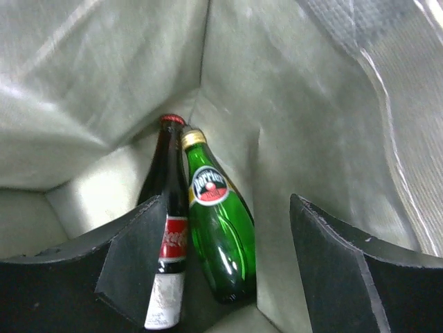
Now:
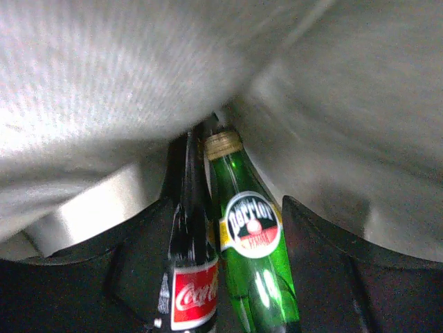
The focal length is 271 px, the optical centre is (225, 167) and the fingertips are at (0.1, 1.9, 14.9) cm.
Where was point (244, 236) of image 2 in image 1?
[204, 192]
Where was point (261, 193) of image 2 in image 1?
[216, 169]
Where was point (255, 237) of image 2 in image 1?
[211, 192]
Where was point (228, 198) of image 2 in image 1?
[194, 171]
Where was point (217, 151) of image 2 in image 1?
[188, 141]
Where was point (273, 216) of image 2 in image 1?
[223, 182]
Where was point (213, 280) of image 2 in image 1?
[183, 232]
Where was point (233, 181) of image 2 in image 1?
[198, 160]
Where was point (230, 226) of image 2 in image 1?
[195, 188]
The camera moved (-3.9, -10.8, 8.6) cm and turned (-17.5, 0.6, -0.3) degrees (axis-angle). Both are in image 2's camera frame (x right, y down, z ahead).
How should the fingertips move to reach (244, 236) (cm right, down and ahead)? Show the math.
In image 1: (204, 192)
Lens distortion: small
Corrected for the turn = (204, 192) rotated by (17.5, -0.6, 0.3) degrees = (201, 108)
Shift in y = 108 − 236 = -128 px
Pixels from centre = 108 − 167 = -59 px
Depth = (focal length × move down − pixels from centre × move ahead) / shift = (271 × (-10.8) − (-59) × 8.6) / (-128) = (-2926.8 − (-507.4)) / (-128) = -2419.4 / (-128) = 18.9 cm
Right of the camera = (x − centre x) × depth / focal length = (244 − 225) × 18.9 / 271 = 1.3 cm
Down from the camera = (y − centre y) × depth / focal length = (236 − 167) × 18.9 / 271 = 4.8 cm
Offset = (right, down, depth) − fingertips = (1.3, 4.8, 18.9) − (0.1, 1.9, 14.9) = (1.2, 2.9, 4.0) cm
Would closing now pinch that exact spot? no
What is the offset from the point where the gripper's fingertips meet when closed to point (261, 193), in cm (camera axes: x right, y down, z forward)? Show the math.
In image 1: (216, 169)
Lens distortion: small
Corrected for the turn = (216, 169) rotated by (17.5, -0.6, 0.3) degrees = (213, 84)
Shift in y = 84 − 193 = -109 px
Pixels from centre = 84 − 167 = -83 px
Depth = (focal length × move down − pixels from centre × move ahead) / shift = (271 × (-10.8) − (-83) × 8.6) / (-109) = (-2926.8 − (-713.8)) / (-109) = -2213 / (-109) = 20.3 cm
Right of the camera = (x − centre x) × depth / focal length = (261 − 225) × 20.3 / 271 = 2.7 cm
Down from the camera = (y − centre y) × depth / focal length = (193 − 167) × 20.3 / 271 = 1.9 cm
Offset = (right, down, depth) − fingertips = (2.7, 1.9, 20.3) − (0.1, 1.9, 14.9) = (2.6, 0.0, 5.4) cm
Would closing now pinch that exact spot? no
